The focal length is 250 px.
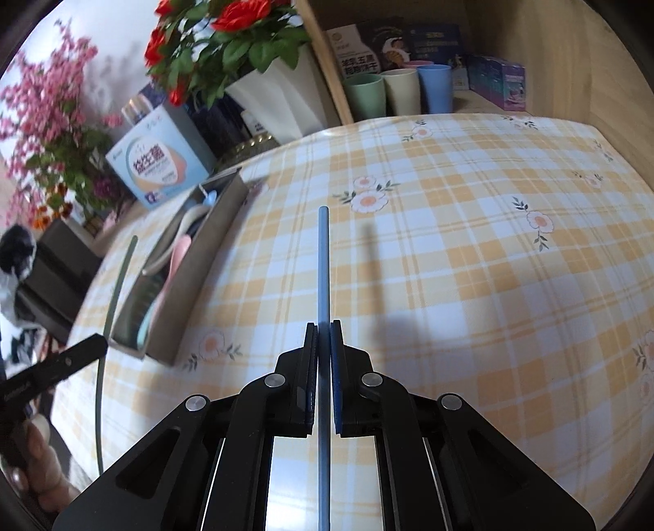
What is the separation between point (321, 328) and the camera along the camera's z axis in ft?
0.41

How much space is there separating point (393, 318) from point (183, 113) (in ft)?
2.07

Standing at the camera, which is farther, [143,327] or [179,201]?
[179,201]

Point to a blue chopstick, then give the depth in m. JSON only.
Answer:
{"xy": [322, 261], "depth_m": 0.154}

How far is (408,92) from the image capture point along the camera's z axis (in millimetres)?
346

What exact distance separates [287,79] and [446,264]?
13.84 inches

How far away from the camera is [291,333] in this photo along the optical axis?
189 mm

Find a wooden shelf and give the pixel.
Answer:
(531,49)

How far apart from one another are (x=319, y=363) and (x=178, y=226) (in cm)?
31.2

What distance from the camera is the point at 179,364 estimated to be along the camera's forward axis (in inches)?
8.04

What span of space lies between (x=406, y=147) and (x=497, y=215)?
171 millimetres

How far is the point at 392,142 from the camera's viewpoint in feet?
1.04

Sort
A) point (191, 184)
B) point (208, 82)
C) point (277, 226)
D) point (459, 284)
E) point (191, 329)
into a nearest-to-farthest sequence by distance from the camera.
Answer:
point (459, 284), point (191, 329), point (277, 226), point (208, 82), point (191, 184)

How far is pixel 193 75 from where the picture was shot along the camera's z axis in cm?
26.7

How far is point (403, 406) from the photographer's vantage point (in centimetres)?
6.5

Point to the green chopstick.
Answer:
(117, 286)

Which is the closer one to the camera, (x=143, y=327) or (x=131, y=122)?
(x=143, y=327)

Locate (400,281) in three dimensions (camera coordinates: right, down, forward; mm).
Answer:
(59, 8, 185)

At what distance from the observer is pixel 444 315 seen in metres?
0.16

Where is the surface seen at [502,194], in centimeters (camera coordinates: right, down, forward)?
(18.0, -7.7, 19.9)
